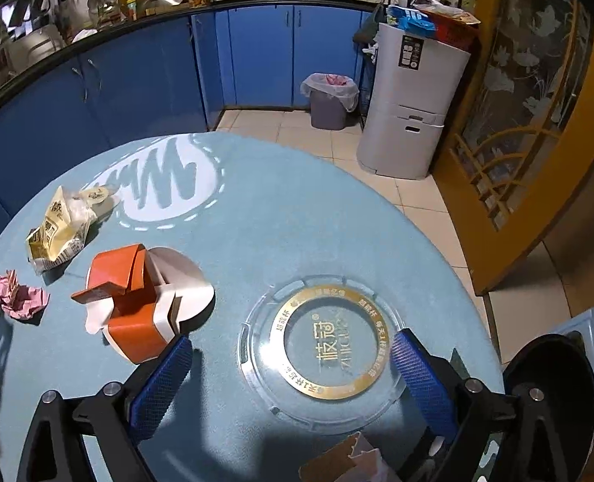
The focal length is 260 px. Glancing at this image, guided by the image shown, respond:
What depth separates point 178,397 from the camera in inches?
3.86

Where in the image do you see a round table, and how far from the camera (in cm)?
(251, 229), 16.1 cm

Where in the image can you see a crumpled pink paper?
(24, 298)

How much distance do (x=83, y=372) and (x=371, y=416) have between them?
16.2cm

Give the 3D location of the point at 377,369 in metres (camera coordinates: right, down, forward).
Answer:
(0.040, 0.062, 0.111)

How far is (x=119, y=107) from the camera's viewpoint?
0.569m

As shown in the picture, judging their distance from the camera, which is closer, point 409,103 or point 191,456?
point 191,456

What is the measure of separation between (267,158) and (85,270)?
169 millimetres

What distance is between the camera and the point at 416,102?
33.10 inches

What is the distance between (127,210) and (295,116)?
152.1 centimetres

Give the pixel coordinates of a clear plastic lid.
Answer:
[321, 350]

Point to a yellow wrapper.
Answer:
(62,233)

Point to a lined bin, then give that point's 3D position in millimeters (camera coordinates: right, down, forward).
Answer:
[329, 101], at (176, -756, 1234)

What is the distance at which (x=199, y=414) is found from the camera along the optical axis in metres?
0.094

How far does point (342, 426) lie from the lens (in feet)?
0.309

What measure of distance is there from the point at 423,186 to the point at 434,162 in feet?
0.539

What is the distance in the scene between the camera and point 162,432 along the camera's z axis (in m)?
0.086

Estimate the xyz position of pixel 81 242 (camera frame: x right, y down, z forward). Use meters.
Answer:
(-0.165, -0.003, 0.147)

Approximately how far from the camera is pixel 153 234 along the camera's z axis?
0.157 metres

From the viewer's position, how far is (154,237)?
0.155 m

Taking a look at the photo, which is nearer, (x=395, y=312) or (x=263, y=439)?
(x=263, y=439)

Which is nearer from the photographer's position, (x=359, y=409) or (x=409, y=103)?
(x=359, y=409)
